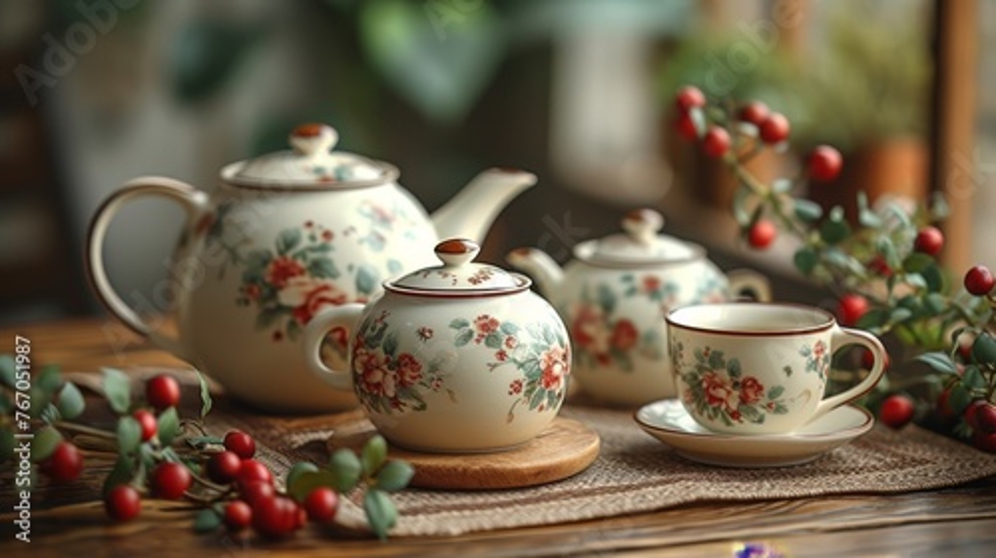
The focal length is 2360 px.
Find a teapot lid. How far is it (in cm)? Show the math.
Location: (309, 164)
Edge pixels: (222, 170), (393, 166)
Apparent size = sqrt((393 - 222)**2 + (170 - 166)**2) = 171 px
Actual size ~ 9.7 cm
Depth = focal length * actual size / apparent size = 2360 * 9.7 / 171 = 133.9 cm
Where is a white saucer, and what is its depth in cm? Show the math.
Location: (751, 447)
Edge pixels: (636, 421), (867, 431)
Apparent size = sqrt((867 - 636)**2 + (431 - 421)**2) = 231 px
Actual size ~ 11.9 cm
Depth = focal length * actual size / apparent size = 2360 * 11.9 / 231 = 121.6 cm
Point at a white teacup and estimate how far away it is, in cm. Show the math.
Location: (761, 365)
Edge pixels: (672, 361), (883, 367)
Apparent size = sqrt((883 - 672)**2 + (367 - 361)**2) = 211 px
Actual size ~ 10.8 cm
Depth = focal length * actual size / apparent size = 2360 * 10.8 / 211 = 120.8 cm
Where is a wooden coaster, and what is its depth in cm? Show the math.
Location: (487, 467)
Edge pixels: (329, 449), (594, 459)
Apparent size = sqrt((594 - 329)**2 + (459 - 449)**2) = 265 px
Actual size ~ 13.3 cm
Depth = focal length * actual size / apparent size = 2360 * 13.3 / 265 = 118.4 cm
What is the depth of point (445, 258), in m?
1.207
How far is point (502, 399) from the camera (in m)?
1.178
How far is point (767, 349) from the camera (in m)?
1.194
